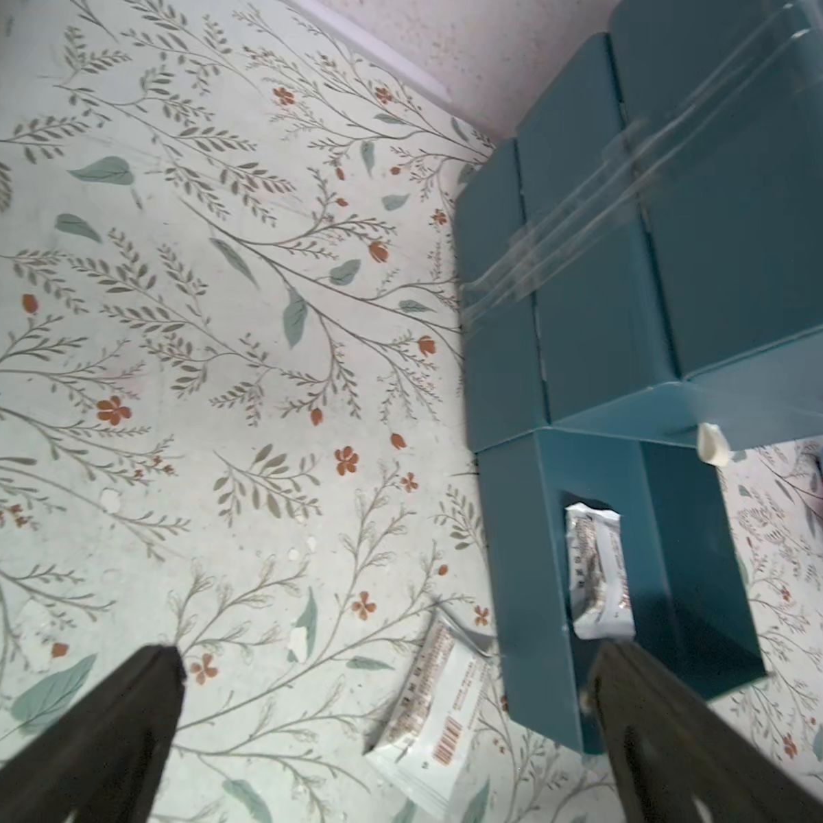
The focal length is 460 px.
**Question:** How much must you move, and which ways, to put your fingers on the whitish packet @ (420, 752)? (Unit: cm) Round it.
**Answer:** 1 cm right; 17 cm down; 8 cm forward

